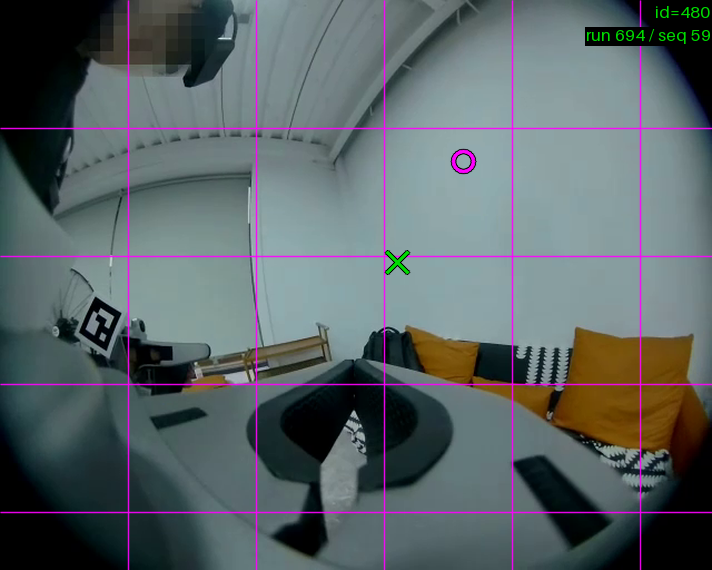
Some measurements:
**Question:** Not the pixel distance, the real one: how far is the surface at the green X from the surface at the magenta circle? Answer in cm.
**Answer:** approx. 83.0 cm

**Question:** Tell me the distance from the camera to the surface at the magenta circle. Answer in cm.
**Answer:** approx. 76.6 cm

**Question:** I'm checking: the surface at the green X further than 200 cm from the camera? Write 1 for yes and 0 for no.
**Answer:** 0

